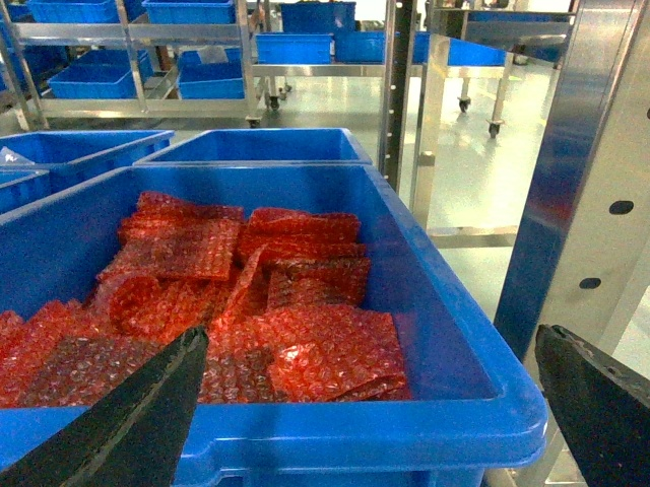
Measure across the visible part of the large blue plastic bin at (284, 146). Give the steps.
Real span ≈ 34.2 cm
Endpoints: (168, 147), (360, 146)
Span in the image = √((360 − 168)² + (147 − 146)²) = 192 px
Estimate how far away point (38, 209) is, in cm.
36.7
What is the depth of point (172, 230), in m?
0.490
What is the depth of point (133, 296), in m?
0.357
